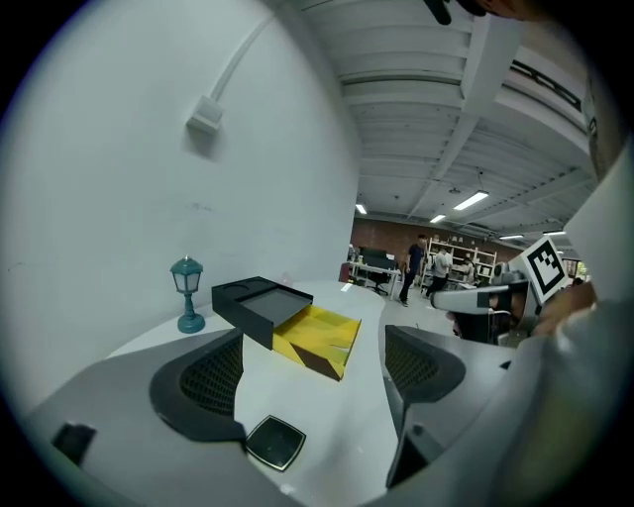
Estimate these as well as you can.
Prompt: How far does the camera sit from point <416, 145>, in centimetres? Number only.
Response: 169.8

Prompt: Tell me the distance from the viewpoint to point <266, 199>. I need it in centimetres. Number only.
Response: 59.4

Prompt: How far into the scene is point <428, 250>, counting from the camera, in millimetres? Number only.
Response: 4778

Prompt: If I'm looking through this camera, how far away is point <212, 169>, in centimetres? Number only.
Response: 35.8

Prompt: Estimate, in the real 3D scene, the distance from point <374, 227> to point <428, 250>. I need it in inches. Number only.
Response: 87.7

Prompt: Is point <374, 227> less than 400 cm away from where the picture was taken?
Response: no

